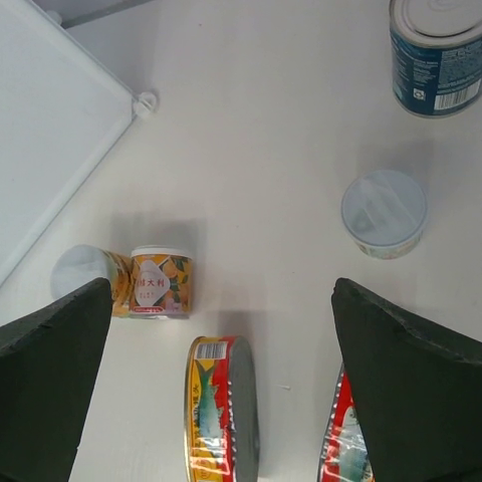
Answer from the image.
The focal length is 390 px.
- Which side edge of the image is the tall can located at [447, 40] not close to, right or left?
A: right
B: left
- B
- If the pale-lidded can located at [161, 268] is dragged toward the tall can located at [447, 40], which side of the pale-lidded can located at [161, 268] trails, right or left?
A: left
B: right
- A
